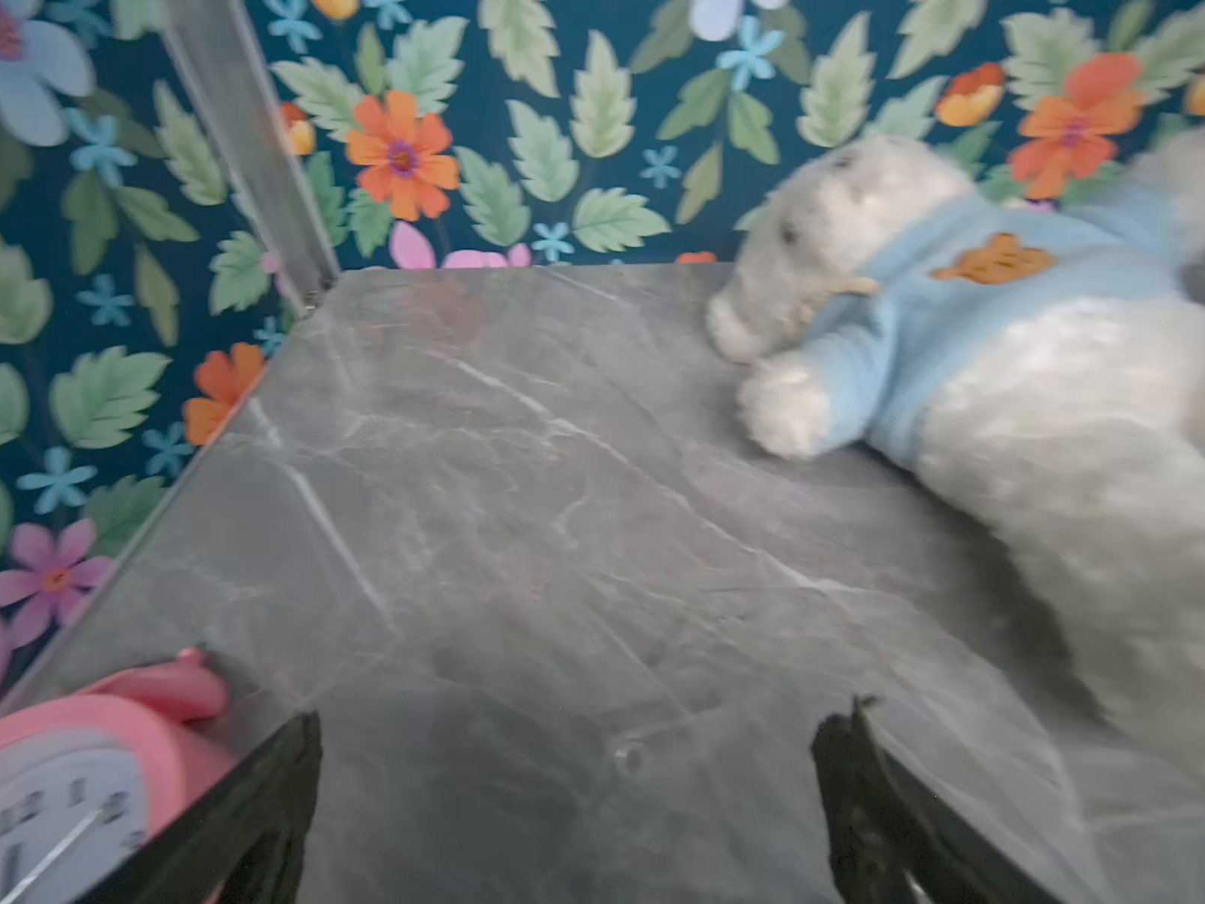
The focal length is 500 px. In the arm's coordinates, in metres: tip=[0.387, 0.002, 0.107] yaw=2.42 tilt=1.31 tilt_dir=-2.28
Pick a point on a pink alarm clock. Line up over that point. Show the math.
Pink alarm clock: at (33, 783)
Spot straight below the gripper: (594, 865)
Offset right in the image ~ -0.163 m
Offset up in the image ~ 0.013 m
Image right, in the arm's axes = (cos(yaw), sin(yaw)) = (cos(2.42), sin(2.42)) = (-0.751, 0.661)
Image up, in the arm's axes = (-sin(yaw), cos(yaw)) = (-0.661, -0.751)
Move = offset right * image right + offset up * image up = -0.163 * (-0.751, 0.661) + 0.013 * (-0.661, -0.751) = (0.114, -0.118) m
New position = tip + move = (0.387, 0.002) + (0.114, -0.118) = (0.501, -0.116) m
Distance to move = sqrt(0.114**2 + (-0.118)**2) = 0.164 m
Lined up before the move (within 0.02 m)? 0.164 >= 0.02, so no
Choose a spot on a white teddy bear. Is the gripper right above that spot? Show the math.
White teddy bear: at (1014, 376)
Spot straight below the gripper: (594, 865)
Offset right in the image ~ 0.163 m
Offset up in the image ~ 0.121 m
Image right, in the arm's axes = (cos(yaw), sin(yaw)) = (cos(2.42), sin(2.42)) = (-0.751, 0.661)
Image up, in the arm's axes = (-sin(yaw), cos(yaw)) = (-0.661, -0.751)
Move = offset right * image right + offset up * image up = 0.163 * (-0.751, 0.661) + 0.121 * (-0.661, -0.751) = (-0.202, 0.017) m
New position = tip + move = (0.387, 0.002) + (-0.202, 0.017) = (0.185, 0.019) m
Distance to move = sqrt((-0.202)**2 + 0.017**2) = 0.203 m
Lined up (within 0.02 m)? 0.203 >= 0.02, so no
